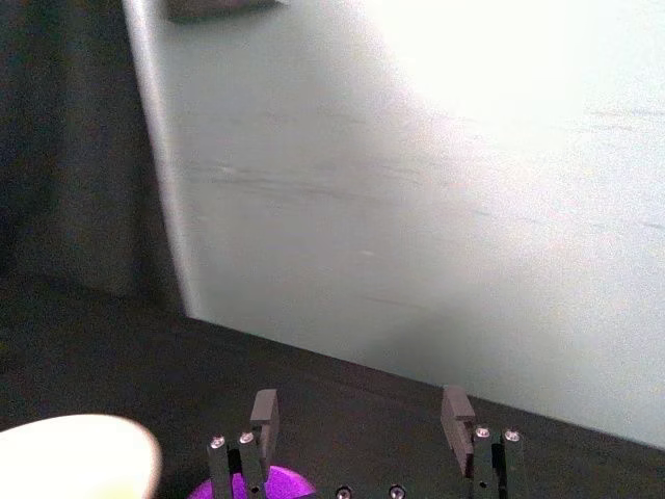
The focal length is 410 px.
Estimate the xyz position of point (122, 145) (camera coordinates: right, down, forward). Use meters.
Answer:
(-0.434, -0.218, 0.841)

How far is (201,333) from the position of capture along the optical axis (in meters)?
0.541

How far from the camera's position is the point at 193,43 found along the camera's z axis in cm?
82.4

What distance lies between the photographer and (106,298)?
2.131ft

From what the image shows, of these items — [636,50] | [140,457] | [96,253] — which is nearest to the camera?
[140,457]

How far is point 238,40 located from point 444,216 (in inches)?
20.14

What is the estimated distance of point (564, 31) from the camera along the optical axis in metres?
0.543

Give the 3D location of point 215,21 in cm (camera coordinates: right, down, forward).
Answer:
(-22.6, -44.5, 79.0)

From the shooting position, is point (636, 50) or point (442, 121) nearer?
point (636, 50)

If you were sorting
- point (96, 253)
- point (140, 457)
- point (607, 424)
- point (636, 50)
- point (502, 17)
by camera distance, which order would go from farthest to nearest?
point (96, 253), point (607, 424), point (502, 17), point (636, 50), point (140, 457)

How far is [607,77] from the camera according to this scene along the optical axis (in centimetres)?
53.4

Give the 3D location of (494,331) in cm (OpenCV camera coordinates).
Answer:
(27.3, 13.6, 68.6)

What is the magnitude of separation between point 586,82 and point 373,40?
31.9 cm

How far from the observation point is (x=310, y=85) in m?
0.729

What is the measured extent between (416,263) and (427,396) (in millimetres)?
337

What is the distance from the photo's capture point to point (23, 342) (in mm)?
521

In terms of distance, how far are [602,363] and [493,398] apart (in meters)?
0.184

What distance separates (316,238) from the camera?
80.0cm

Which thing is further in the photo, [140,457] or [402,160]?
[402,160]

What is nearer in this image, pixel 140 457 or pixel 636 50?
pixel 140 457

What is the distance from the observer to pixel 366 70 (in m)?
0.676

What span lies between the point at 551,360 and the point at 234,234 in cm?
65.2

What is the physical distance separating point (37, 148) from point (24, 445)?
70.2 cm
